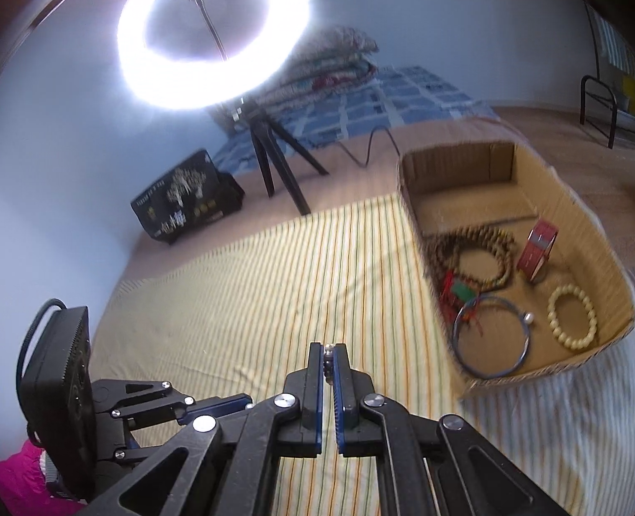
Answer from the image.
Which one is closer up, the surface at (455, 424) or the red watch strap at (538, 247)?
The closer one is the surface at (455, 424).
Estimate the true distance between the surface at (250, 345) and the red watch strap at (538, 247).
Just about 290 mm.
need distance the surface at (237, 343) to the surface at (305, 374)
roughly 199 mm
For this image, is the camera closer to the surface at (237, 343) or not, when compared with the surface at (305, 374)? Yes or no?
No
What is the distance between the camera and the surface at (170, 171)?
427 mm from the camera.
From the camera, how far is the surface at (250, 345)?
Approximately 260 mm.
